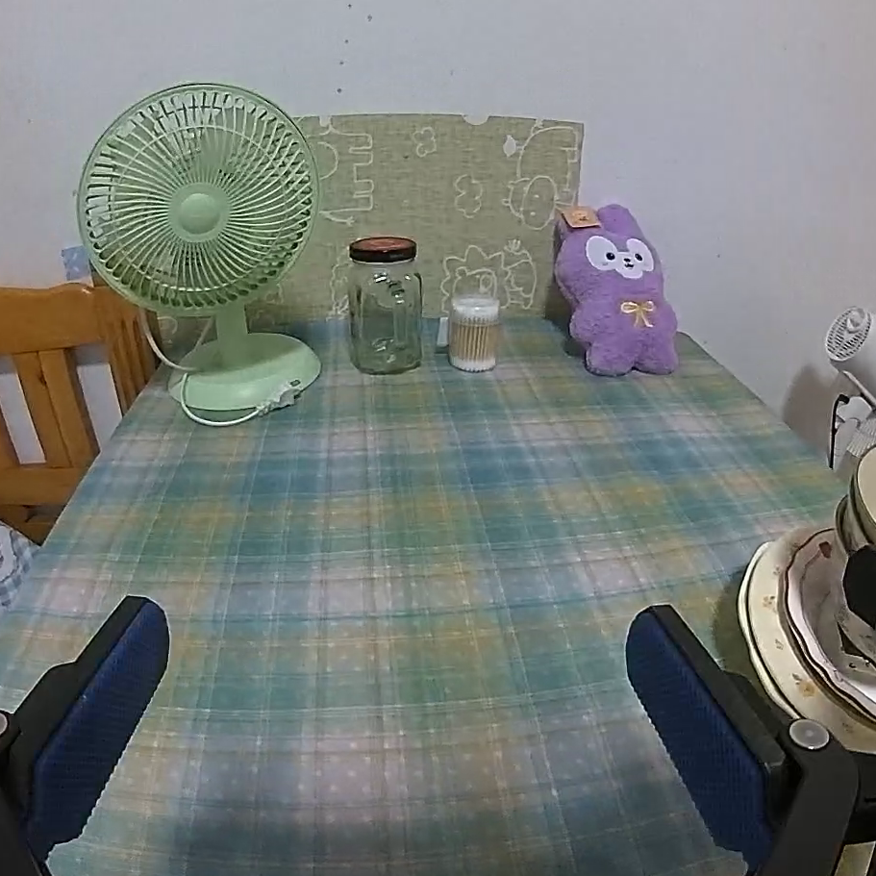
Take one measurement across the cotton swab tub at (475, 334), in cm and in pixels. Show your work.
True size ~ 8.8 cm
Edges: (473, 292), (473, 372)
Apparent size = 372 - 292 = 80 px
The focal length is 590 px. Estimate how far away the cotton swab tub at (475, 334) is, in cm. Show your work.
Distance = focal length * true size / apparent size = 590 * 8.8 / 80 = 64.9 cm
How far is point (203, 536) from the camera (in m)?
0.41
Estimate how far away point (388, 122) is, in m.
0.63
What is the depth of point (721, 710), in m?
0.07
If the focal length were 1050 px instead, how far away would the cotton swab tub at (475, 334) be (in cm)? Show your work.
Distance = focal length * true size / apparent size = 1050 * 8.8 / 80 = 115.5 cm
